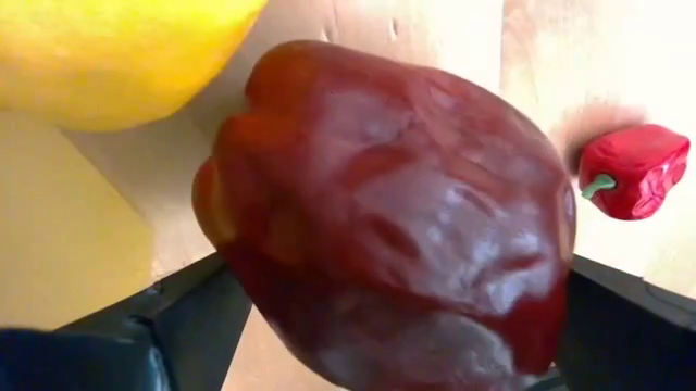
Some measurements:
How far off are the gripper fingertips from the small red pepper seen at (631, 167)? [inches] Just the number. 3.7
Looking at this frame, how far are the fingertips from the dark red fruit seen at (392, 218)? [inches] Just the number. 1.9
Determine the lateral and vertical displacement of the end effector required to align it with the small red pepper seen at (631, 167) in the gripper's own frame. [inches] right 3.5 and up 0.9
